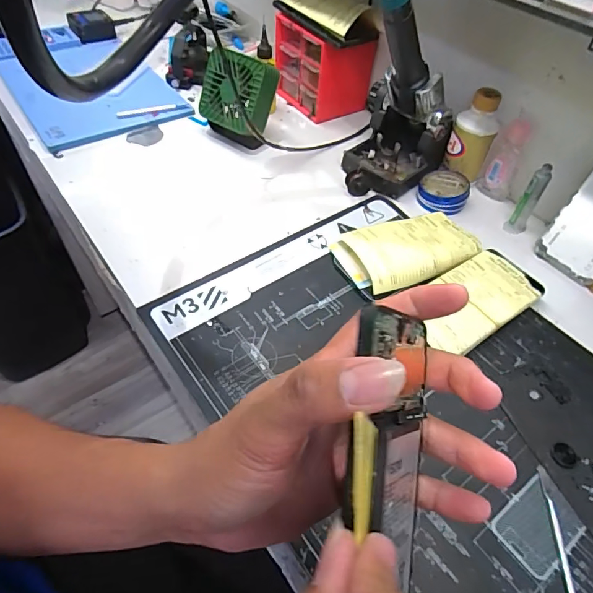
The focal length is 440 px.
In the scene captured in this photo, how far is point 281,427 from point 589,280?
0.462m

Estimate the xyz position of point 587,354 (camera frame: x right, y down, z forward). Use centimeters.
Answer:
(28.6, 5.7, 43.2)

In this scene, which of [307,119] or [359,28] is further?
[307,119]

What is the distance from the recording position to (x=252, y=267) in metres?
0.484

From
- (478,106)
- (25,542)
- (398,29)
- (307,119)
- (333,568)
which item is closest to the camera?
(333,568)

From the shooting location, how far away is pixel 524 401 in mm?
391

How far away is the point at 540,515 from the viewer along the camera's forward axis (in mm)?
333

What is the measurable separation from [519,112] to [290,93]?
0.355 m

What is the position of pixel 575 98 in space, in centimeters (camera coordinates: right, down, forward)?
(30.1, -21.3, 47.4)

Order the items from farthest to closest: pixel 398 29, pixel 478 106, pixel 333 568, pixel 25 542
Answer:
1. pixel 478 106
2. pixel 398 29
3. pixel 25 542
4. pixel 333 568

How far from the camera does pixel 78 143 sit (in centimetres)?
61.6

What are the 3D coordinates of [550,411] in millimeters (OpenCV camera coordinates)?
(223, 101, 386)

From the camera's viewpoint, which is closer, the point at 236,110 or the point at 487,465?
the point at 487,465

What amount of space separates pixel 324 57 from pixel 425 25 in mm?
134

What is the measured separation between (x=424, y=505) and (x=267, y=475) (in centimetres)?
9.3

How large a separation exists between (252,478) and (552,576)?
266 millimetres

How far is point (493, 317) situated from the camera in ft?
1.403

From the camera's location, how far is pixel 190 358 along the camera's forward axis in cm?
40.9

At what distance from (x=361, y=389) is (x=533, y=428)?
0.967 feet

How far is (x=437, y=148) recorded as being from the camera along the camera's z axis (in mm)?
573

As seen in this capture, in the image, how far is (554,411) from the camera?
38.6 cm

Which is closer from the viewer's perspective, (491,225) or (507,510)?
(507,510)

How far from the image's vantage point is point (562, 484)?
0.347 metres
